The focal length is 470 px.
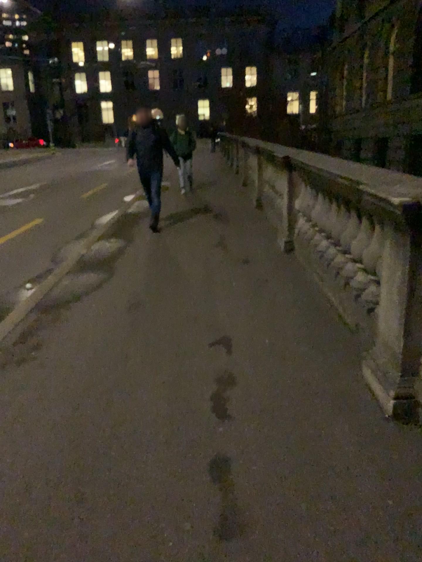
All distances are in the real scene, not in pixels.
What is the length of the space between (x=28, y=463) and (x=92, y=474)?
339 millimetres

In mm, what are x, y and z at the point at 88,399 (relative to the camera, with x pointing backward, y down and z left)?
(-2684, 711, 696)

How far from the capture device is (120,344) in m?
3.35

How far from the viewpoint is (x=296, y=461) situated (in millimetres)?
2047

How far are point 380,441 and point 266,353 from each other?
1044 millimetres

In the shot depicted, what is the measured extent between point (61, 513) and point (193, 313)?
6.84ft

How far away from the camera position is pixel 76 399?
2691mm

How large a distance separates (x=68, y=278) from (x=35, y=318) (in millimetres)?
1058

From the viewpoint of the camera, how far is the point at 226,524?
1.76 m

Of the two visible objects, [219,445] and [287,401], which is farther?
[287,401]

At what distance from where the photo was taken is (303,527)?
1.72 metres

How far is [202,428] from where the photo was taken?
7.70 ft

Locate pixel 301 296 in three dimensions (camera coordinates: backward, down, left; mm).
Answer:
(-3955, 181, -764)

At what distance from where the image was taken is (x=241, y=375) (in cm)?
282

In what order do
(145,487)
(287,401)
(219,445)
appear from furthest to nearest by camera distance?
(287,401), (219,445), (145,487)

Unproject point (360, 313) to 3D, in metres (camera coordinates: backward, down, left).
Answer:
(-3.17, 0.26, -1.01)

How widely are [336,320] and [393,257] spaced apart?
1182 mm

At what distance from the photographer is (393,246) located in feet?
7.51

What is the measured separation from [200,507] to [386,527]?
693 millimetres

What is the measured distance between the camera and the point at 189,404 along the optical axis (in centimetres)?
257

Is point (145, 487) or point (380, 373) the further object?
point (380, 373)

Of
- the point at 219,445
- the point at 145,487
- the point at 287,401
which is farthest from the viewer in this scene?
the point at 287,401
